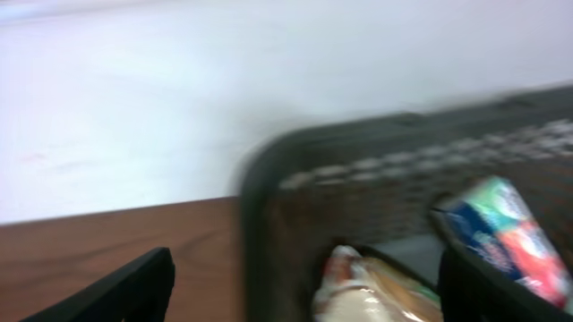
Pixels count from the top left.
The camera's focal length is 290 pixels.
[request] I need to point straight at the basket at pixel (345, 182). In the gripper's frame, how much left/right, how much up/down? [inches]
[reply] 2.4 in right; 3.3 in down
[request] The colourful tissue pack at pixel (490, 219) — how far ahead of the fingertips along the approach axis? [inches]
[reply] 7.4 in
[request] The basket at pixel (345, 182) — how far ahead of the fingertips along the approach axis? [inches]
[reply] 7.7 in
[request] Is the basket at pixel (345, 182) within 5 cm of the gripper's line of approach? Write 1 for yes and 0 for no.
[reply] 0
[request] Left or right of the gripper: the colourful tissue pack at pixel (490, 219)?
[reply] right
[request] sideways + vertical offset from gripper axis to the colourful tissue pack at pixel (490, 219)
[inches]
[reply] 8.8 in right; 5.0 in down
